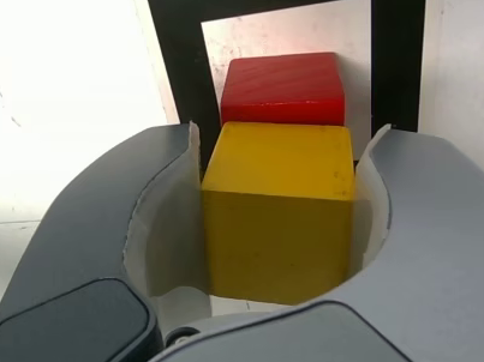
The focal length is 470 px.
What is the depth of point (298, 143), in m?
0.134
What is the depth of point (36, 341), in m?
0.067
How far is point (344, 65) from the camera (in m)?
0.179
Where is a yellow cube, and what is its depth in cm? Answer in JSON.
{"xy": [278, 186], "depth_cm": 11.8}
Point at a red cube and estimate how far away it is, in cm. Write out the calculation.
Pixel: (296, 88)
Edges: (223, 89), (342, 89)
Apparent size = 342 - 223 = 119 px
Physical size ~ 3.9 cm
Depth = focal length * physical size / apparent size = 470 * 3.9 / 119 = 15.4 cm
